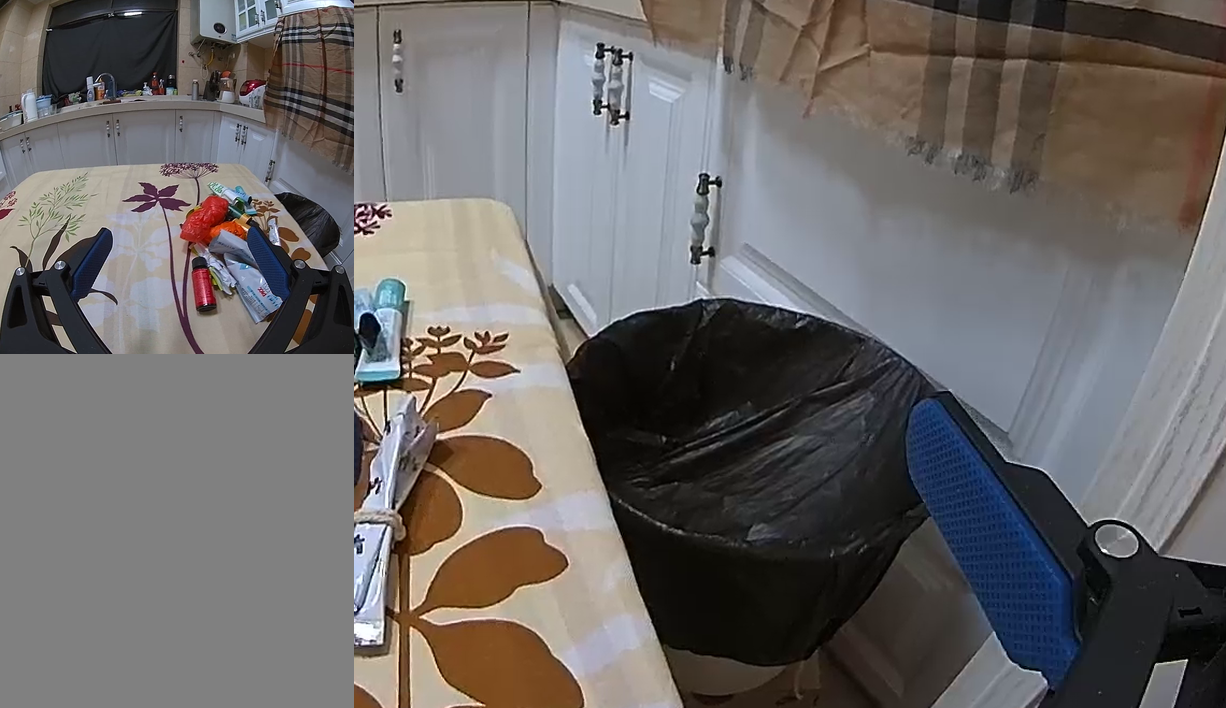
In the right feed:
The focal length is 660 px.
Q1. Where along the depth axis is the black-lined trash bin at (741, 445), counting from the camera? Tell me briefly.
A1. It's about 54.2 centimeters away.

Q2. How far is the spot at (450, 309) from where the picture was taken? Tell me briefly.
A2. Approximately 34.5 centimeters.

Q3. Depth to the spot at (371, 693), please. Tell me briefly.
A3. It's about 16.1 centimeters away.

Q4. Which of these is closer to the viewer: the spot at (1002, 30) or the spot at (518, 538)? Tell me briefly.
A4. The spot at (518, 538).

